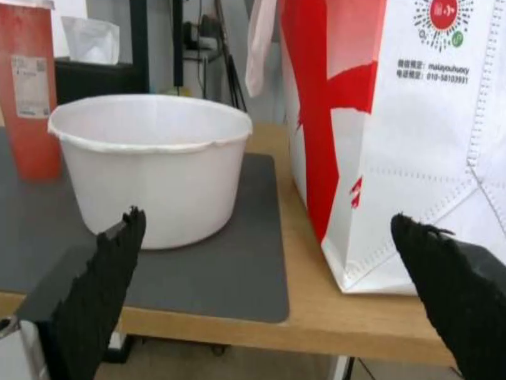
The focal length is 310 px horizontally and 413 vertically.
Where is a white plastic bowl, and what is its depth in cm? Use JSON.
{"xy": [151, 166], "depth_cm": 28.6}
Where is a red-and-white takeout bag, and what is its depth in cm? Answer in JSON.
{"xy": [421, 121], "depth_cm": 26.0}
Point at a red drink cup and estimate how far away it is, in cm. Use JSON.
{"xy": [20, 91], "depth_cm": 39.7}
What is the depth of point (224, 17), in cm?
275.9
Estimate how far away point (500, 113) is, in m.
0.255
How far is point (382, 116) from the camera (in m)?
0.261
